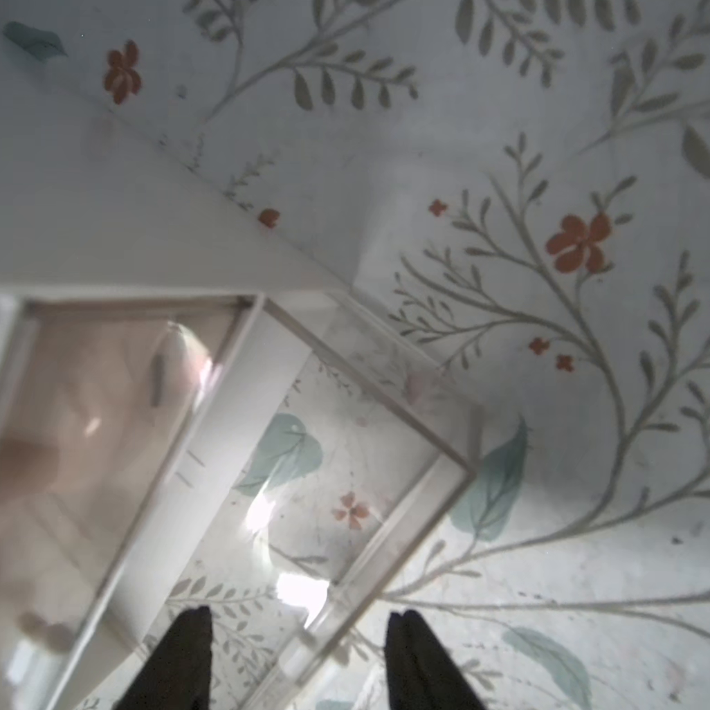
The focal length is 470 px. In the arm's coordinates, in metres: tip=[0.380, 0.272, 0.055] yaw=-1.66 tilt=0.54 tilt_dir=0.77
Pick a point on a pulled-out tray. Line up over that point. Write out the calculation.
Pulled-out tray: at (349, 479)
Spot straight below the gripper: (370, 536)
Error right in the picture ≈ -0.006 m
Error up in the picture ≈ 0.015 m
Picture right, in the arm's axes = (cos(yaw), sin(yaw)) = (cos(-1.66), sin(-1.66)) = (-0.089, -0.996)
Picture up, in the arm's axes = (-sin(yaw), cos(yaw)) = (0.996, -0.089)
Move = error right × picture right + error up × picture up = -0.006 × (-0.089, -0.996) + 0.015 × (0.996, -0.089) = (0.015, 0.005) m
Target = tip + move = (0.380, 0.272) + (0.015, 0.005) = (0.395, 0.277) m
Distance to move = √(0.015² + 0.005²) = 0.016 m
Lined up to begin with (within 0.02 m)? 0.016 < 0.02, so yes
